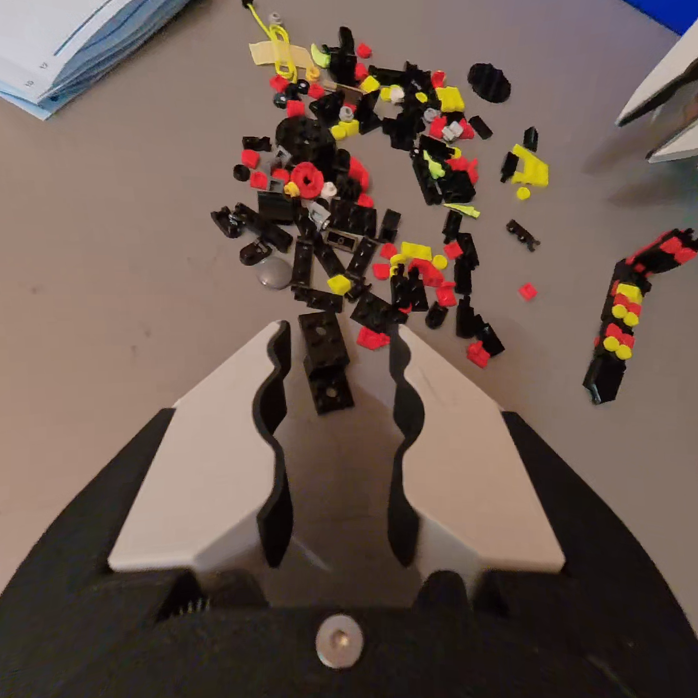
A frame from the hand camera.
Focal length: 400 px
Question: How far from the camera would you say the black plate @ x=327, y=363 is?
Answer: 162 mm

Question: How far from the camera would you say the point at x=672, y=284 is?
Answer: 266 mm

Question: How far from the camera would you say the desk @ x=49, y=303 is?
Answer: 152 mm

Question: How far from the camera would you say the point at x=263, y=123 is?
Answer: 215 mm

